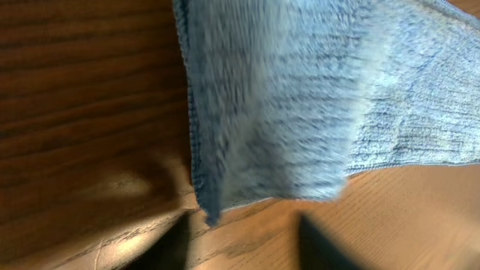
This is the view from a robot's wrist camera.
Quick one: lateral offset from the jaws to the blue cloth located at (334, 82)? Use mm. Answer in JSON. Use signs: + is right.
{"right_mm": 44}
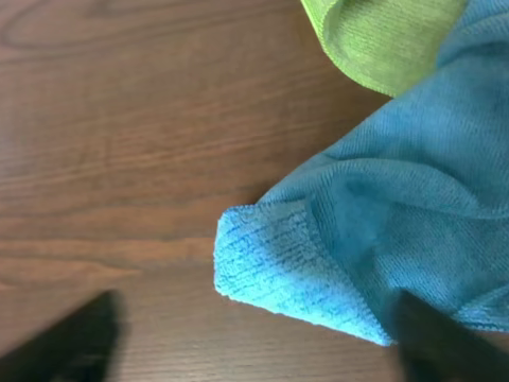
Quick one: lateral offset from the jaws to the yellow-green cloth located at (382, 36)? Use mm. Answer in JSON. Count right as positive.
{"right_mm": 80}
